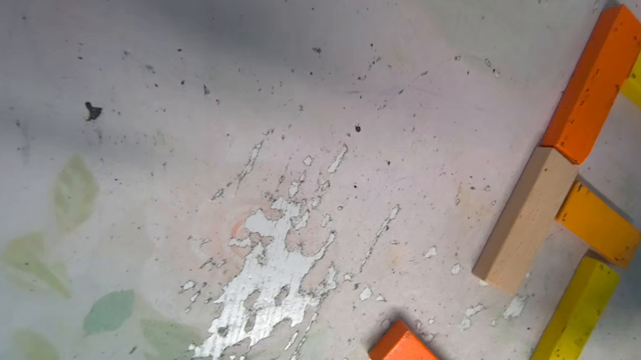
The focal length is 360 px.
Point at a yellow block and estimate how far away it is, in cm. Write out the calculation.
Pixel: (592, 285)
Edge pixels: (555, 310), (593, 329)
Span in the image = √((593 − 555)² + (329 − 310)²) = 42 px
Physical span ≈ 3.3 cm
Depth = focal length × physical span ÷ span in the image = 360 × 3.3 ÷ 42 = 28.3 cm
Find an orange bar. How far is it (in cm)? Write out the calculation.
Pixel: (589, 217)
Edge pixels: (586, 243), (613, 209)
Span in the image = √((613 − 586)² + (243 − 209)²) = 43 px
Physical span ≈ 2.9 cm
Depth = focal length × physical span ÷ span in the image = 360 × 2.9 ÷ 43 = 24.3 cm
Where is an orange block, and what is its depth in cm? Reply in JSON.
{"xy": [400, 355], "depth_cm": 22.0}
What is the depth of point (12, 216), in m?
0.150
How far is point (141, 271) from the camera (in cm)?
17.2
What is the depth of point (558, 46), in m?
0.225
